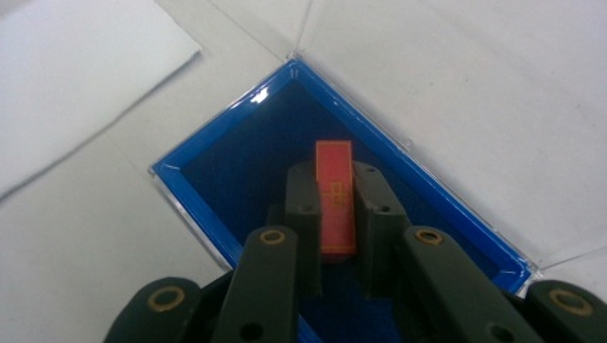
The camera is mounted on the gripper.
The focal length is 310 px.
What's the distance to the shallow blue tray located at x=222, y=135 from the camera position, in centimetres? 13.5 centimetres
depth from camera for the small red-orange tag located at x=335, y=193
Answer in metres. 0.092 metres
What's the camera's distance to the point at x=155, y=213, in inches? 5.5 inches
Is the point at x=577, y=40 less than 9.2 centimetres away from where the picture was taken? No
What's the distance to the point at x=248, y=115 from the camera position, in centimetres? 13.9 centimetres
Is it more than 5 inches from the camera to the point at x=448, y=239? No
